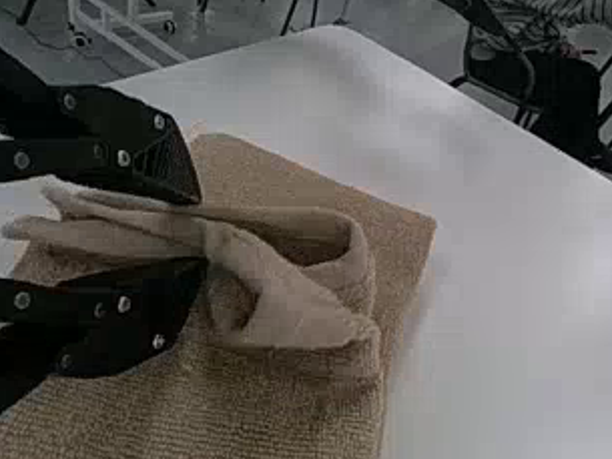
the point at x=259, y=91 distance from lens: 43.0 cm
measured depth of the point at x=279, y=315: 20.4 cm
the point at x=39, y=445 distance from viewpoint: 17.7 cm
